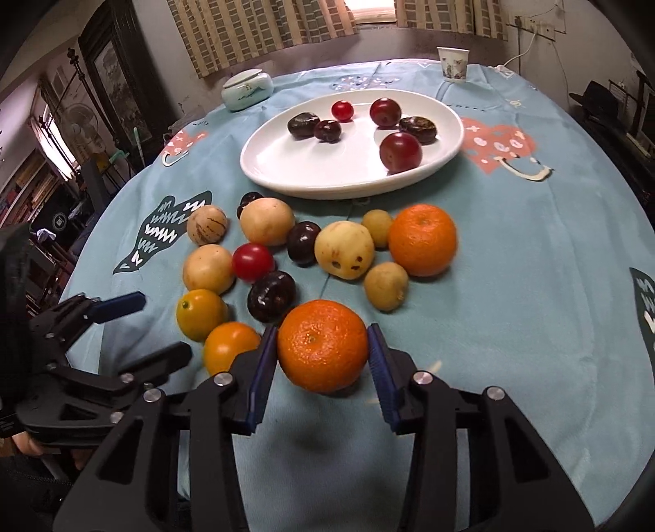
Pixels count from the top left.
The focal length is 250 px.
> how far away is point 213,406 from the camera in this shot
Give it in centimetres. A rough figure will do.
6 cm
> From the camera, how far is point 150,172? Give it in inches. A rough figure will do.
16 in
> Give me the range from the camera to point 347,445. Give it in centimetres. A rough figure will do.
11 cm
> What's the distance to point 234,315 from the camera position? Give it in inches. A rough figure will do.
7 in
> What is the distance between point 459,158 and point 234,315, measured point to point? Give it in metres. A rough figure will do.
0.27 m
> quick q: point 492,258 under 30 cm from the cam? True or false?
true
